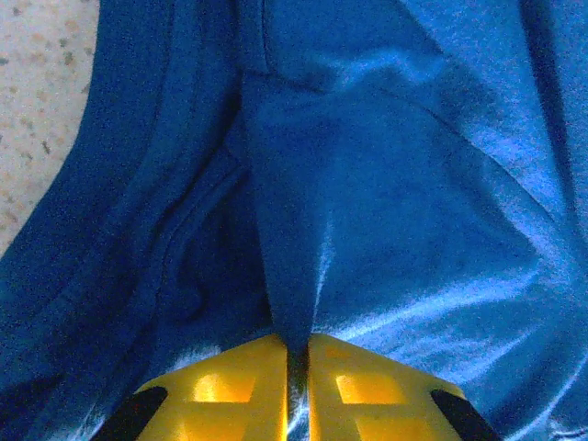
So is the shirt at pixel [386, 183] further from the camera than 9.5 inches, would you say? no
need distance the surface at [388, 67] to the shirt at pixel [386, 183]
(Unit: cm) ~3.1 centimeters
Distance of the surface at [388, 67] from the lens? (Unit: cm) ~9.4 centimeters
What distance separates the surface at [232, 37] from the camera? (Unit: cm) ~9.0 centimeters
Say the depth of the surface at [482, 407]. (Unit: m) ~0.151 meters
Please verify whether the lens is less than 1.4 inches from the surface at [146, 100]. no
